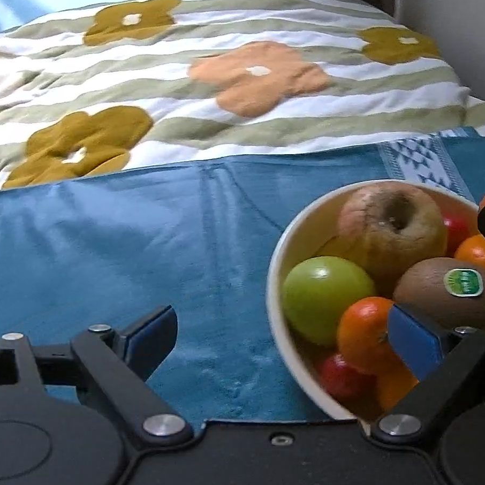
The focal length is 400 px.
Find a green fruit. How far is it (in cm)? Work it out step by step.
Pixel: (320, 287)
Edge pixels: (295, 328), (350, 261)
Span in pixels = sqrt((350 - 295)^2 + (328 - 261)^2) = 87 px
Actual span: about 5.0 cm
Depth = focal length * actual span / span in pixels = 400 * 5.0 / 87 = 23.0 cm
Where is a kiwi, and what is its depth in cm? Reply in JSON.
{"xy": [424, 292], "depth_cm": 20.4}
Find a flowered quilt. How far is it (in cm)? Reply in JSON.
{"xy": [168, 79], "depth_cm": 77.5}
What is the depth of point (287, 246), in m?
0.261
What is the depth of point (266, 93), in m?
0.768
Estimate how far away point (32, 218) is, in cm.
30.3
